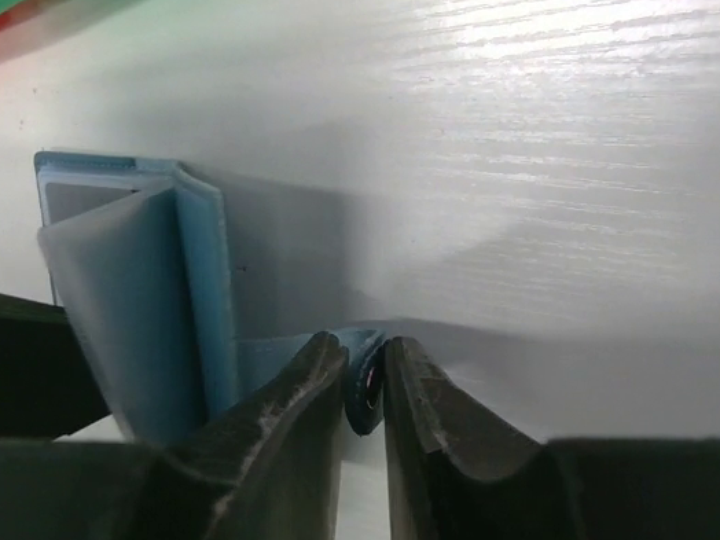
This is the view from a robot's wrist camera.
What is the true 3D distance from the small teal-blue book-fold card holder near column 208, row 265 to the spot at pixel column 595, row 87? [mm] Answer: 121
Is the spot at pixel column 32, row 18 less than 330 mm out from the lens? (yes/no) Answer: yes
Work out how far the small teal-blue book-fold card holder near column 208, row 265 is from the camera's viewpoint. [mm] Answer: 186
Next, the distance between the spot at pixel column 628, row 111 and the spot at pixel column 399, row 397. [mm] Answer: 80
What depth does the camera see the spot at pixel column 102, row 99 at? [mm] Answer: 216
